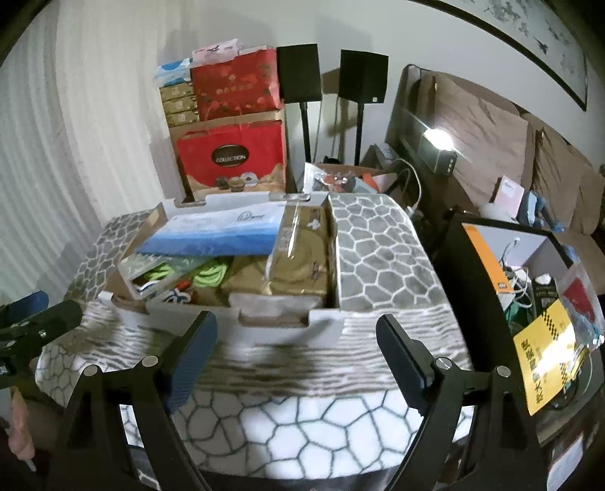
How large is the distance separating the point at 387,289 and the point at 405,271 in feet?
0.139

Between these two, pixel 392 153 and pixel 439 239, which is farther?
pixel 392 153

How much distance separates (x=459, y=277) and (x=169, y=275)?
0.357 meters

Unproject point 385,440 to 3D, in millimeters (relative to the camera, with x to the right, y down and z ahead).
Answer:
(75, 159, 136)

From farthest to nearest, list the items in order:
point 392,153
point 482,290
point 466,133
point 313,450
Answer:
point 392,153 → point 466,133 → point 482,290 → point 313,450

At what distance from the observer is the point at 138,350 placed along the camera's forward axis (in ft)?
0.654

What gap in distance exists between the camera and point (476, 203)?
2.245ft

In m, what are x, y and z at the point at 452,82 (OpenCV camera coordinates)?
(0.615, -0.665, 0.579)

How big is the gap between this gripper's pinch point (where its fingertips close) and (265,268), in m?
0.083

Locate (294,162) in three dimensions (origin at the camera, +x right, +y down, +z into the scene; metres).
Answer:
(-0.009, -0.429, 1.079)

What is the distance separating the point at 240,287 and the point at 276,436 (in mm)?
135

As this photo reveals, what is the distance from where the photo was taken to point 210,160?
2.106ft

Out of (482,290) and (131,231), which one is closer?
(482,290)

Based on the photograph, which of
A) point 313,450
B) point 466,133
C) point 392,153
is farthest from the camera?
point 392,153

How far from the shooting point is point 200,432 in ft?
0.470

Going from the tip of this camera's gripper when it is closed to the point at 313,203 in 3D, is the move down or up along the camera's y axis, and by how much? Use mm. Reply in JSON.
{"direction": "up", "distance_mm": 96}

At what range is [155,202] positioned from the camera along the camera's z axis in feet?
1.908

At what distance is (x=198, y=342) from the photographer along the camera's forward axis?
0.085 m

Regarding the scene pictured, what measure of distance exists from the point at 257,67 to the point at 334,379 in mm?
755

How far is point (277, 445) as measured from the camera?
139 millimetres

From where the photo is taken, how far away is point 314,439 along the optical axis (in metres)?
0.143

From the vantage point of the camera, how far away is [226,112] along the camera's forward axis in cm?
62.0

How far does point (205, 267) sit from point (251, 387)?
0.455 feet

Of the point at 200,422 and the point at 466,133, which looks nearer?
the point at 200,422

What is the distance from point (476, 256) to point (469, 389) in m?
0.237

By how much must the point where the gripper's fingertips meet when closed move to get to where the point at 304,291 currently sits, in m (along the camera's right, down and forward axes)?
(0.006, -0.002, 0.066)

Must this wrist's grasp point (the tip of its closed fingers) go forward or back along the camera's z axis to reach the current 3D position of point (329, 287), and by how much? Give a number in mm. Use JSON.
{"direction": "forward", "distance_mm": 69}
